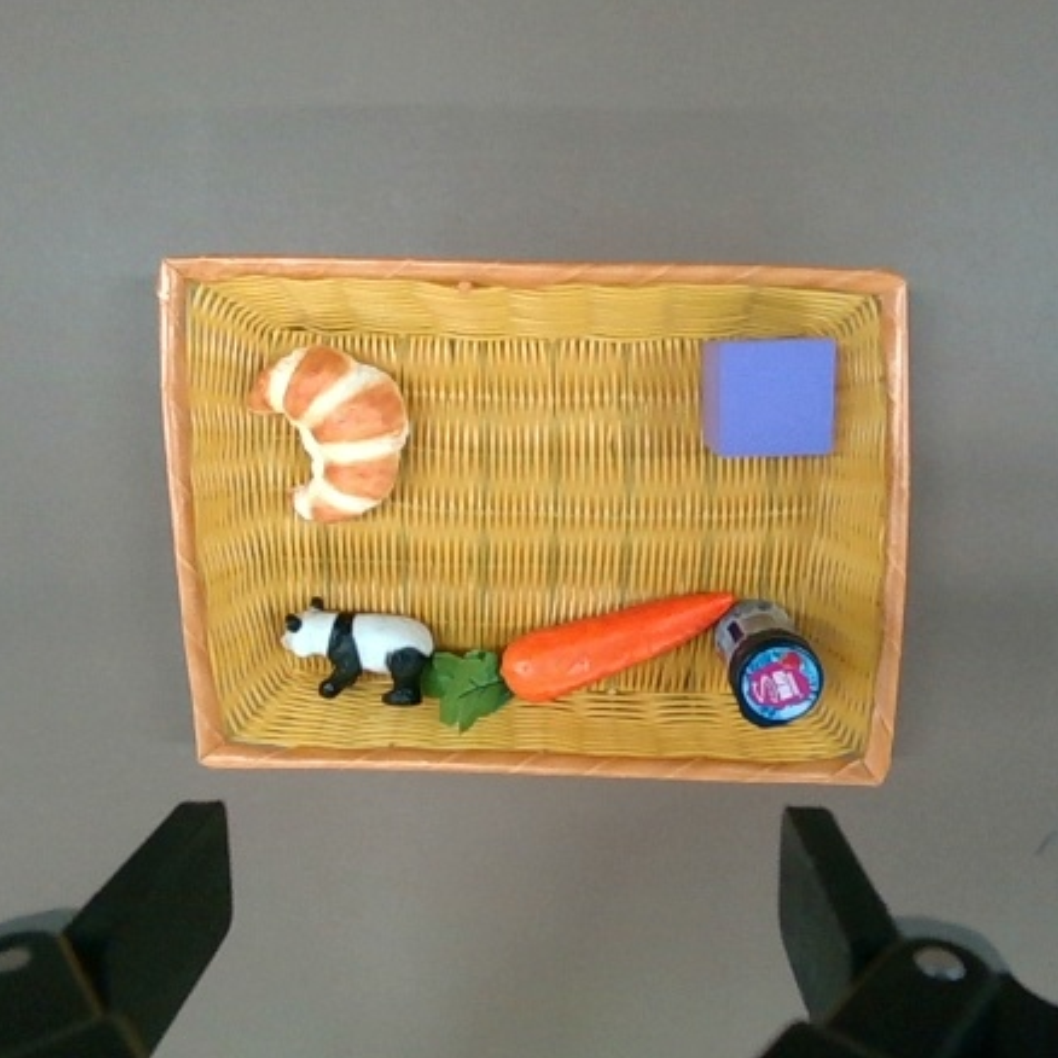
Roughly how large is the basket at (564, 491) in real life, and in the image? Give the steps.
Physical span: about 39.9 cm
Opposite edges: (173, 513), (904, 527)
Apparent span = sqrt((904 - 173)^2 + (527 - 513)^2) = 731 px
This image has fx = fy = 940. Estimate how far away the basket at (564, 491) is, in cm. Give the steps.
Distance = focal length * physical span / apparent span = 940 * 39.9 / 731 = 51.3 cm
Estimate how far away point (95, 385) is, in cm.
56.7
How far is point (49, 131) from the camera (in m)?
0.545
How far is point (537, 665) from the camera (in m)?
0.547
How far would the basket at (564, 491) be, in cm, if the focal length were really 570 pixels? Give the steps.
Distance = focal length * physical span / apparent span = 570 * 39.9 / 731 = 31.1 cm
